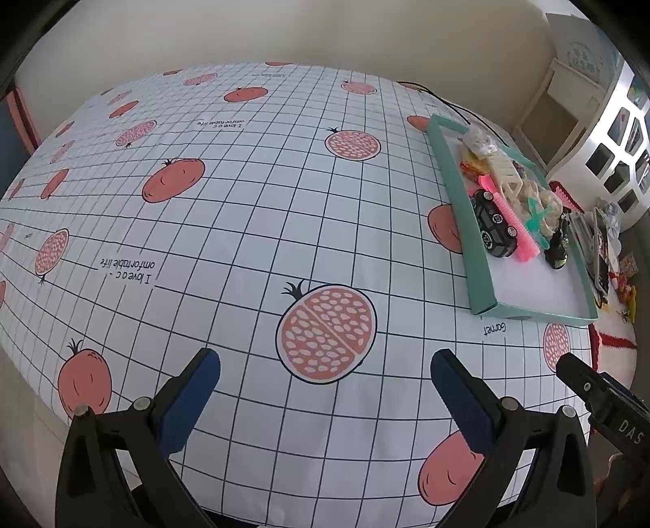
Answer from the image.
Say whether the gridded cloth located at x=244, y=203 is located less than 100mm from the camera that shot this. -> No
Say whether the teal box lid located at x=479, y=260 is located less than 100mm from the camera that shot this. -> No
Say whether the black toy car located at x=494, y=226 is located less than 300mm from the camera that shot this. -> Yes
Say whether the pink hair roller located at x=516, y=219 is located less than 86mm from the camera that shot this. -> No
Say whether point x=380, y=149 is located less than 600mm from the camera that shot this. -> Yes
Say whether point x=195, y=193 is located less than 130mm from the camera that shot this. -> No
